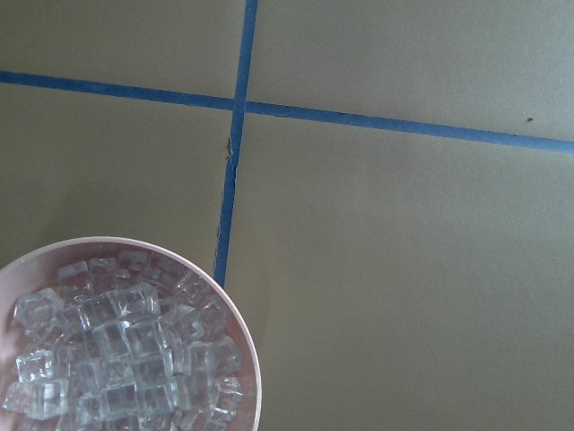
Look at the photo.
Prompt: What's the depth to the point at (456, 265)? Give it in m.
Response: 0.374 m

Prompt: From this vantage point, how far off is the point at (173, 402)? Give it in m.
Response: 0.304 m

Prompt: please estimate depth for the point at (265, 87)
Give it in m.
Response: 0.363 m

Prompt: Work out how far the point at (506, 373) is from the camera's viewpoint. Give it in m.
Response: 0.377 m

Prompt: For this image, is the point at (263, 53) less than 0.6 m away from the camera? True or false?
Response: true

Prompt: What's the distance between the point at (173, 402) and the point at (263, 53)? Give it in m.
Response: 0.292 m

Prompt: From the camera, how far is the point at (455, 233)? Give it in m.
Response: 0.373 m

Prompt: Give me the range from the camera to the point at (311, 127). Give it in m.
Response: 0.366 m

